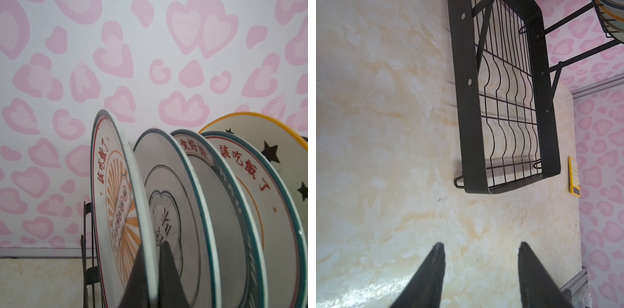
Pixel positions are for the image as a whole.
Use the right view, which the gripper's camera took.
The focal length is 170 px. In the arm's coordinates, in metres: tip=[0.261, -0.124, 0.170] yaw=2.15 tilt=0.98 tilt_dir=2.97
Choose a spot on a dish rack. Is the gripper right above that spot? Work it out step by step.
Dish rack: pixel (469, 120)
Spot straight below the gripper: (381, 219)
Gap right in the picture ≈ 0.087 m
Gap up in the picture ≈ 0.124 m
Picture right, in the arm's axes = (cos(yaw), sin(yaw)) = (cos(2.15), sin(2.15)) = (-0.547, 0.837)
Picture up, in the arm's axes = (-sin(yaw), cos(yaw)) = (-0.837, -0.547)
Move = gap right × picture right + gap up × picture up = 0.087 × (-0.547, 0.837) + 0.124 × (-0.837, -0.547) = (-0.151, 0.005) m
Goal = tip + move = (0.261, -0.124) + (-0.151, 0.005) = (0.110, -0.119) m
Distance to move = √((-0.151)² + 0.005²) = 0.151 m
Lined up (within 0.02 m)? 0.151 ≥ 0.02, so no
